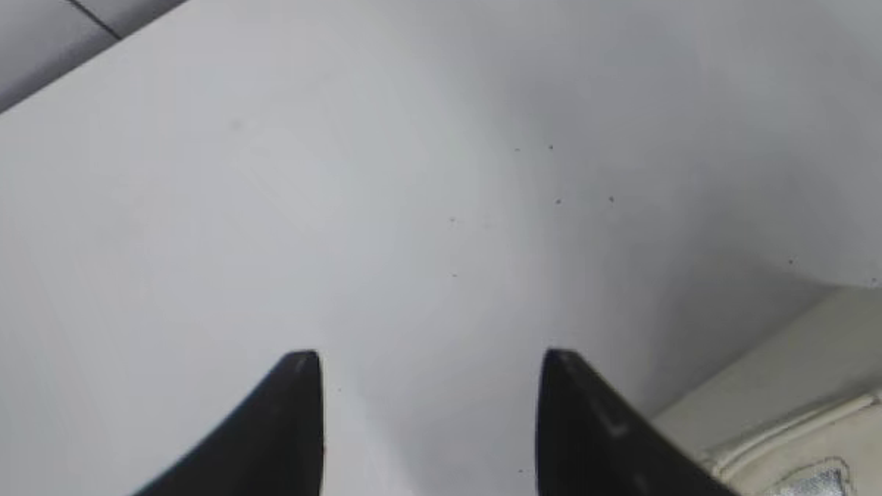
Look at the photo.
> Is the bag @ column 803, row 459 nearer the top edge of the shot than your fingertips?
no
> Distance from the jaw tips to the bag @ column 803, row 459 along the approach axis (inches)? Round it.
4 inches
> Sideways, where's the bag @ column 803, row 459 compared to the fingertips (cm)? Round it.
right by 13 centimetres
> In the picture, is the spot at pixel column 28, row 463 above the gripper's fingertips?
no
